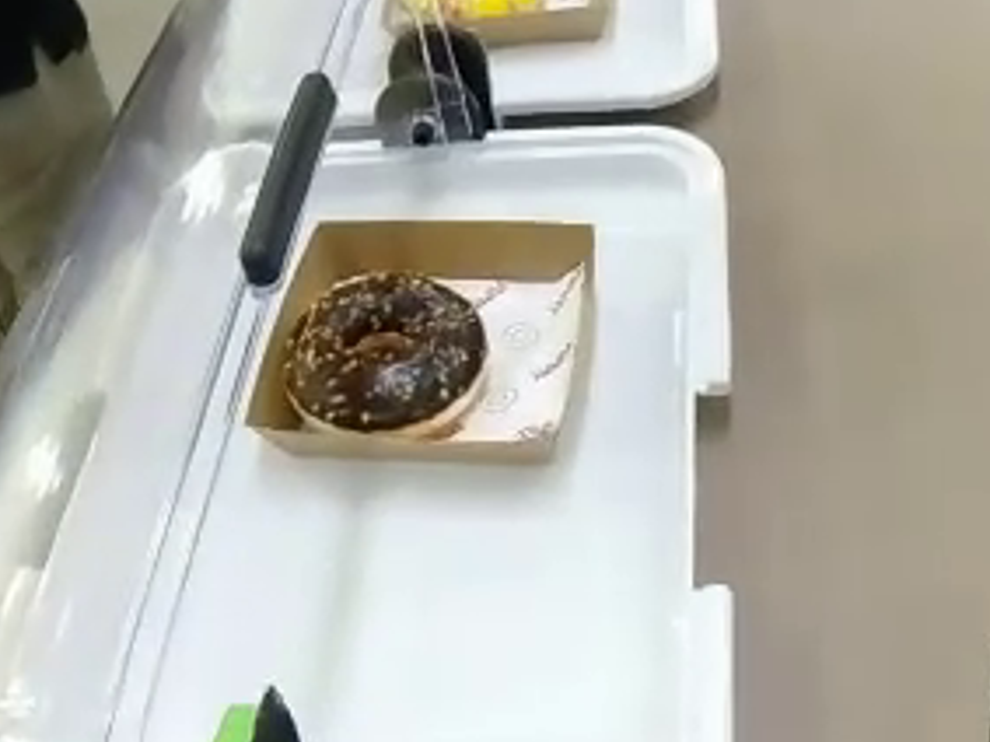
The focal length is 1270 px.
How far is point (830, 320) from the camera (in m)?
0.590
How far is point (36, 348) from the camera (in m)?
0.410
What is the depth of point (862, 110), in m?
0.692
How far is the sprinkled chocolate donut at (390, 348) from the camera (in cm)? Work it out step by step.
Real size: about 9.0 cm
Edge pixels: (288, 353), (484, 353)
Size in pixels = 484 - 288 = 196 px
Depth = focal length * real size / size in pixels = 1270 * 9.0 / 196 = 58.3 cm
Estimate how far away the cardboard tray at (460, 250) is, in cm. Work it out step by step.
Real size: about 14.7 cm
Edge pixels: (271, 332), (586, 346)
Size in pixels = sqrt((586 - 271)^2 + (346 - 332)^2) = 315 px
Depth = focal length * real size / size in pixels = 1270 * 14.7 / 315 = 59.3 cm
